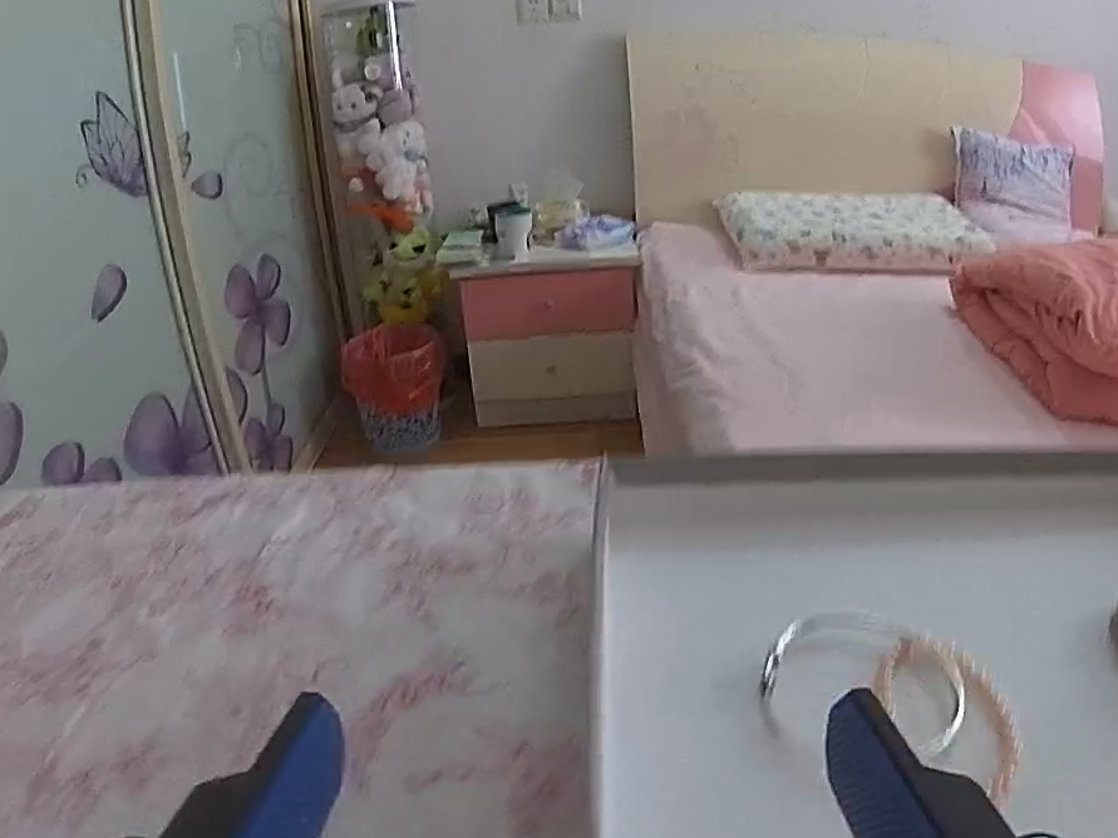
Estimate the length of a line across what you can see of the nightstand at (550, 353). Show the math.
Real span ≈ 45.2 cm
Edge pixels: (544, 248), (554, 421)
Span in the image = √((554 − 544)² + (421 − 248)²) = 173 px
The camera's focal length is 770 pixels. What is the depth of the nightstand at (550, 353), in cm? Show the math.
Depth = focal length × real span / span in the image = 770 × 45.2 / 173 = 201.2 cm
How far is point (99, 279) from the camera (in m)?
1.042
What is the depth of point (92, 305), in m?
1.028
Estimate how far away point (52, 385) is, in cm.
93.6
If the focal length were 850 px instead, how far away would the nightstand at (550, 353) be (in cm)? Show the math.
Depth = focal length × real span / span in the image = 850 × 45.2 / 173 = 222.1 cm
